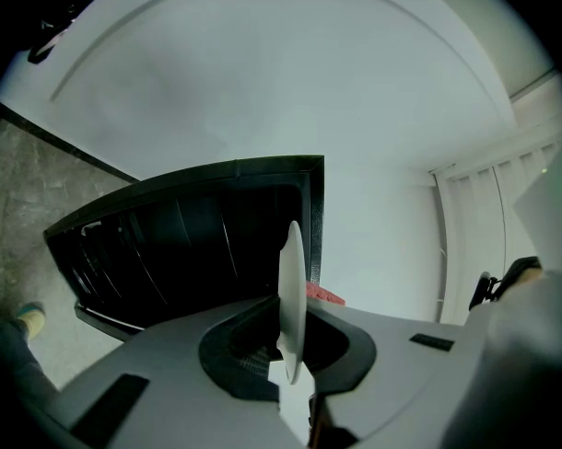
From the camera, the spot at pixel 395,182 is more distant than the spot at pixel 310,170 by 75.9 cm.
